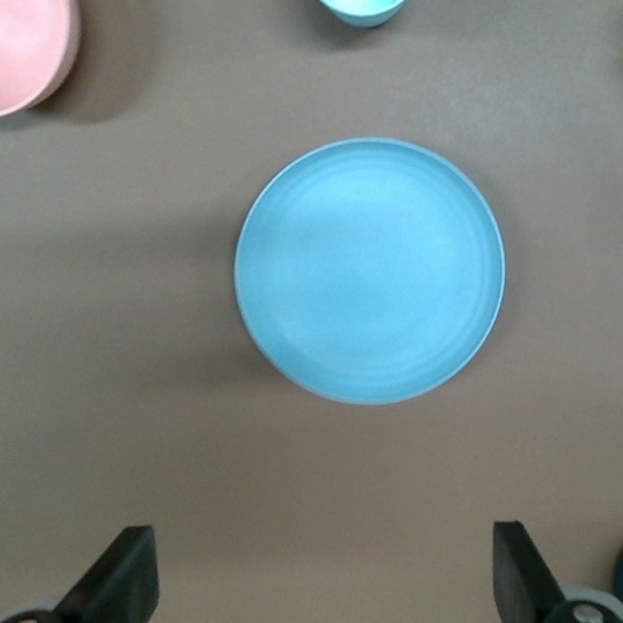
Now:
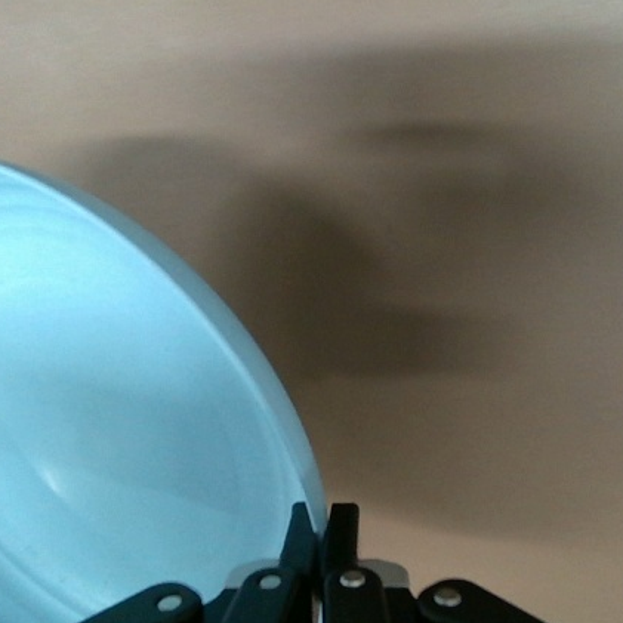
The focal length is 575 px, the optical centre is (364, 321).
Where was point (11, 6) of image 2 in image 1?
[145, 126]
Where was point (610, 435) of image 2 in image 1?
[509, 344]
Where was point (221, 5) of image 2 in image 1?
[284, 124]
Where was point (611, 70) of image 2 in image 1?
[484, 152]
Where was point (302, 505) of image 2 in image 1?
on the gripper
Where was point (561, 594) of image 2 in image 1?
[496, 460]
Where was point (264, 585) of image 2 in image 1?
on the gripper
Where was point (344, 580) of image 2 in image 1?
on the gripper
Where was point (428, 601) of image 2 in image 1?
on the gripper
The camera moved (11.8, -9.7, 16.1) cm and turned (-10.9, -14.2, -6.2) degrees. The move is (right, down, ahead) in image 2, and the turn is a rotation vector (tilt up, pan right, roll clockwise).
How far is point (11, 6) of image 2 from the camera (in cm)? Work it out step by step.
In image 1: (145, 126)
Lens distortion: small
With the camera's turn undone = (145, 126) rotated by (10.9, 14.2, 6.2) degrees = (314, -7)
Parallax in x = 314 − 11 = 303 px
Pixels from centre = 314 − 364 = -50 px
Depth = (focal length × move right − pixels from centre × move ahead) / parallax = (575 × 11.8 − (-50) × 16.1) / 303 = (6785 − (-805)) / 303 = 7590 / 303 = 25.0 cm
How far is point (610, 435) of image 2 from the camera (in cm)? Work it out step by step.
In image 1: (509, 344)
Lens distortion: small
With the camera's turn undone = (509, 344) rotated by (10.9, 14.2, 6.2) degrees = (679, 256)
Parallax in y = 256 − 435 = -179 px
Pixels from centre = 256 − 321 = -65 px
Depth = (focal length × move down − pixels from centre × move ahead) / parallax = (575 × (-9.7) − (-65) × 16.1) / (-179) = (-5577.5 − (-1046.5)) / (-179) = -4531 / (-179) = 25.3 cm
